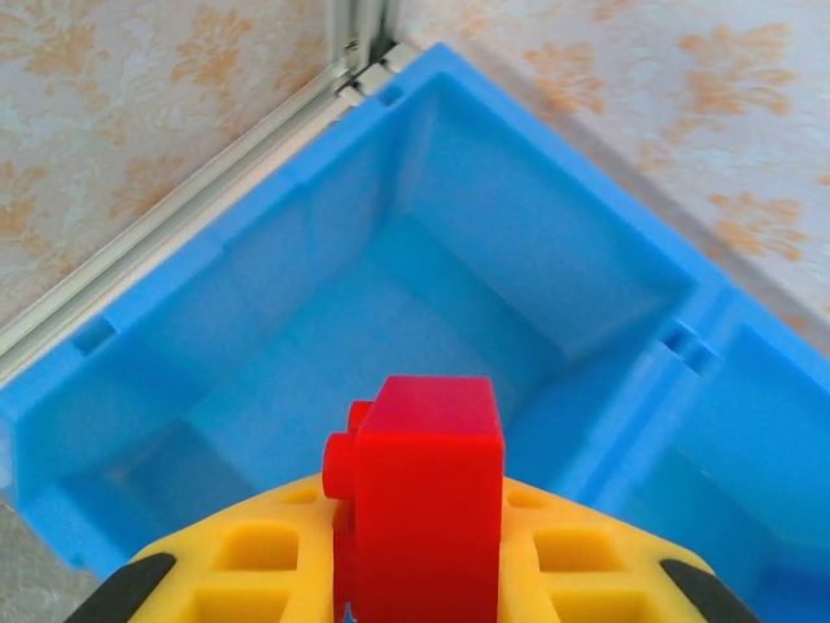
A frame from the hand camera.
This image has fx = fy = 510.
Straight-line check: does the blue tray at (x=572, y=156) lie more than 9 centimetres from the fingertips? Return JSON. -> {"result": true}
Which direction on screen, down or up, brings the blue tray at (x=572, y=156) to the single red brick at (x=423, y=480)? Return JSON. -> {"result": "down"}
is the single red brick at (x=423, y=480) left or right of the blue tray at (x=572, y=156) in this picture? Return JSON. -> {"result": "left"}
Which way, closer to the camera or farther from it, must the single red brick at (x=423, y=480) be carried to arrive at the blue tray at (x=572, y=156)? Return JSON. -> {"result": "farther"}
